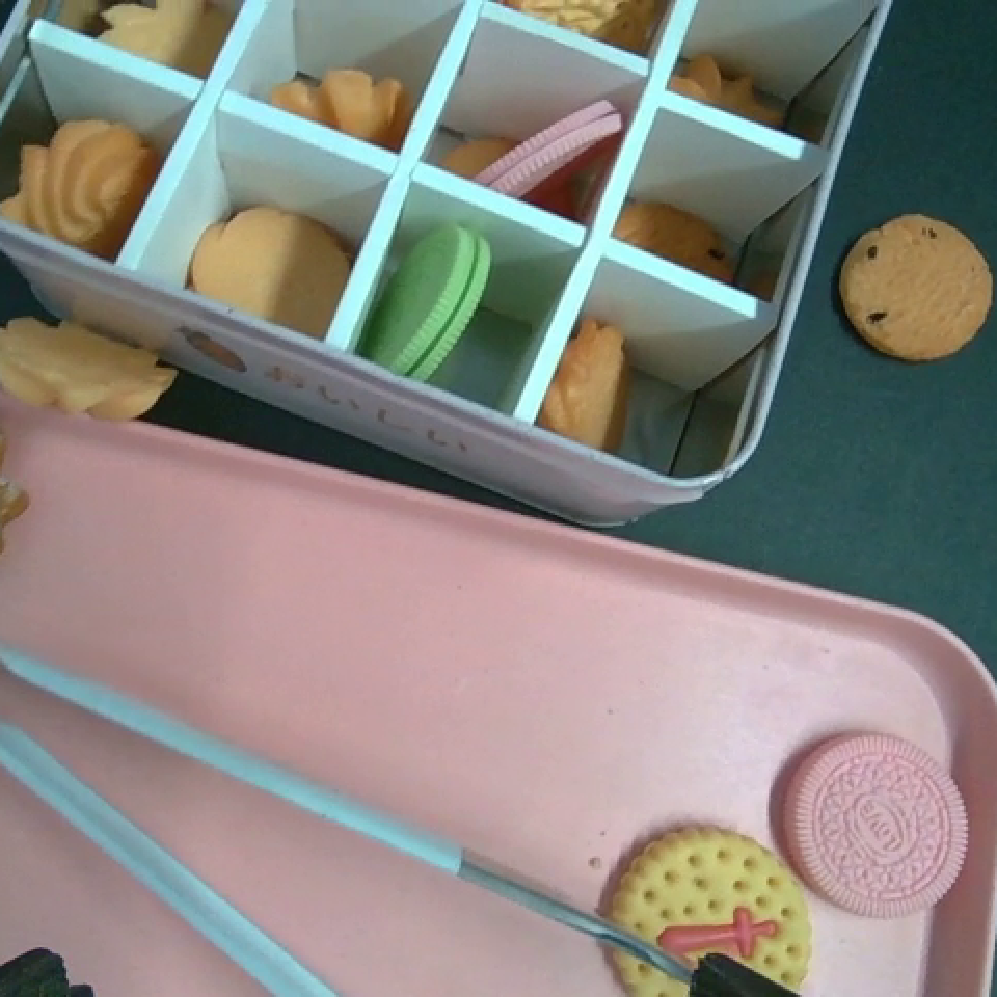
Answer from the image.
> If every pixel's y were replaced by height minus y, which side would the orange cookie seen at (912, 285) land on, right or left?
Right
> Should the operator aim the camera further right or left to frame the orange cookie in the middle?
Right
